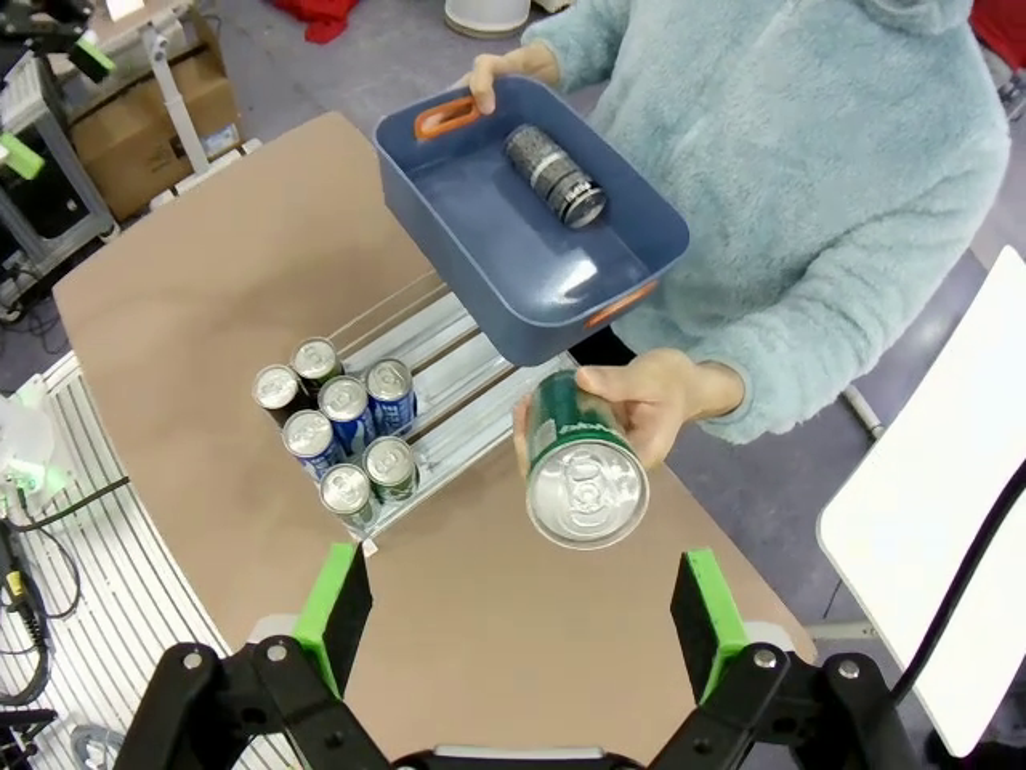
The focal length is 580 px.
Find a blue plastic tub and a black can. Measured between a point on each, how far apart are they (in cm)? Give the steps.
Blue plastic tub: pixel (539, 284), depth: about 55.4 cm
Black can: pixel (557, 180), depth: about 54.2 cm
Offset across the image: about 10.6 cm
Depth offset = 55.4 - 54.2 = 1.2 cm
Straight-line distance = sqrt(offset across the image^2 + depth offset^2) = sqrt(10.6^2 + 1.2^2) = 10.7 cm
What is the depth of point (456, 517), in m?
0.705
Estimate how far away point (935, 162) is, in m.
0.390
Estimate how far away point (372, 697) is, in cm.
61.6
